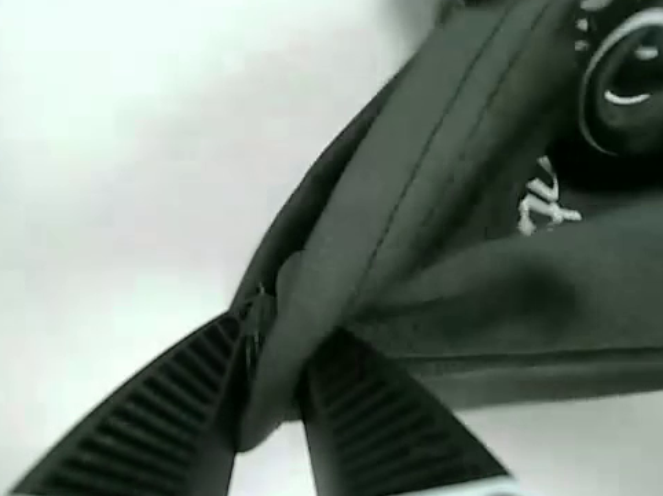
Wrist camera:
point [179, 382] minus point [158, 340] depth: -5.1 inches
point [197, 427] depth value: 3.8 inches
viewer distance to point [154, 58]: 8.7 inches
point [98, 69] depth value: 8.7 inches
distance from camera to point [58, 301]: 9.3 inches
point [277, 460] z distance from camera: 9.3 inches
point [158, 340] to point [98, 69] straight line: 4.0 inches
